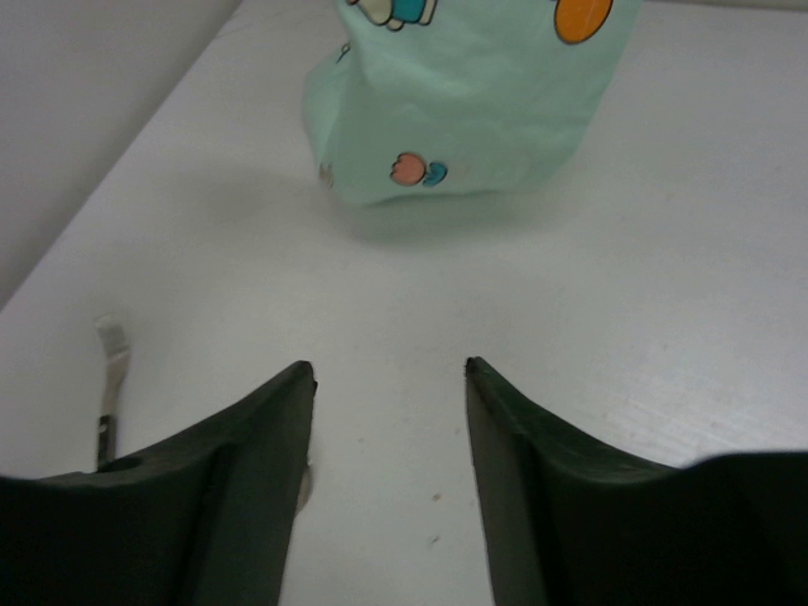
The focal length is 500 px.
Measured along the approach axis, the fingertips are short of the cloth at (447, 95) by 20.1 centimeters.
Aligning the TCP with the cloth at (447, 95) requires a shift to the right.
